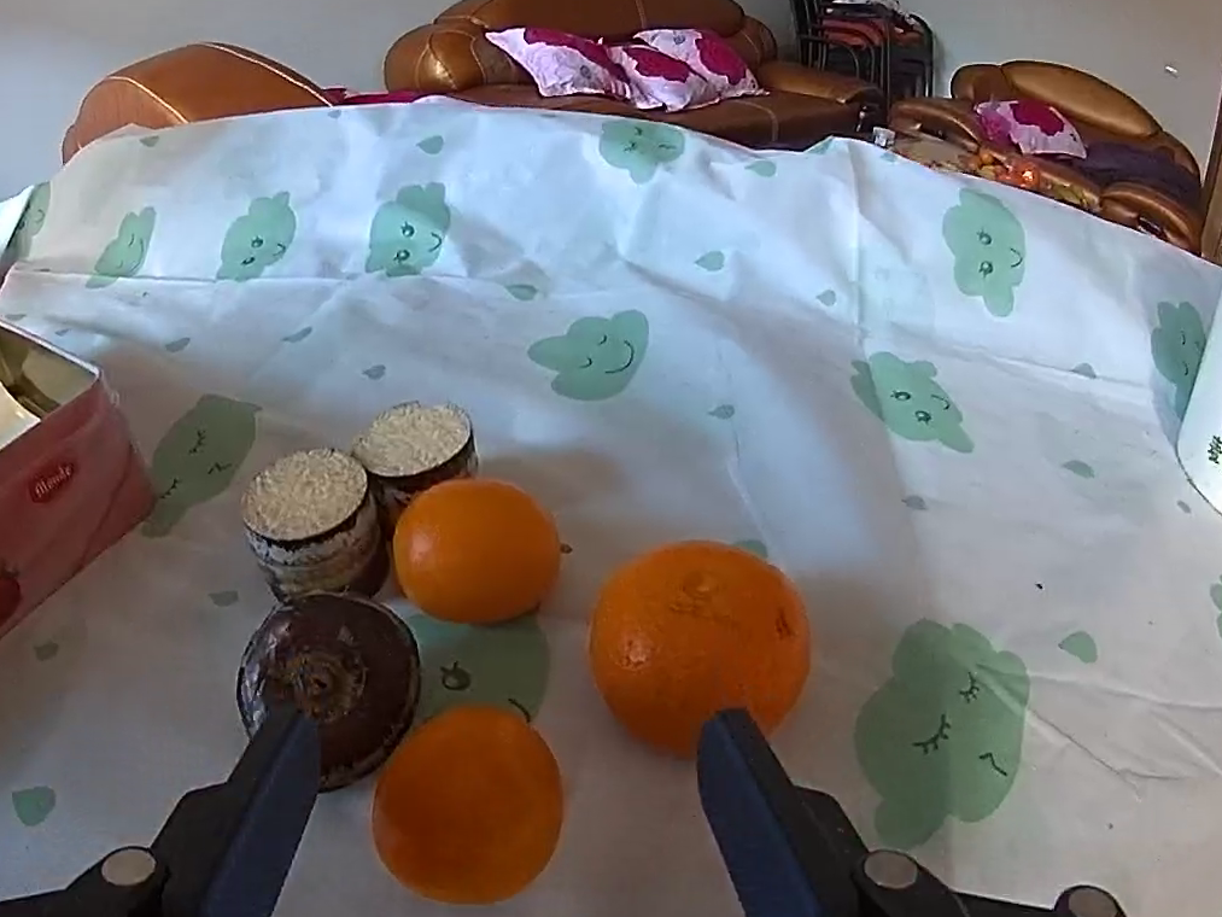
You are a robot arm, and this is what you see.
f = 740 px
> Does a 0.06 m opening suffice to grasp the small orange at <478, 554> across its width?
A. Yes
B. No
A. Yes
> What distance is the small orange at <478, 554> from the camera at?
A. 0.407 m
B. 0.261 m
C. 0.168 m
C. 0.168 m
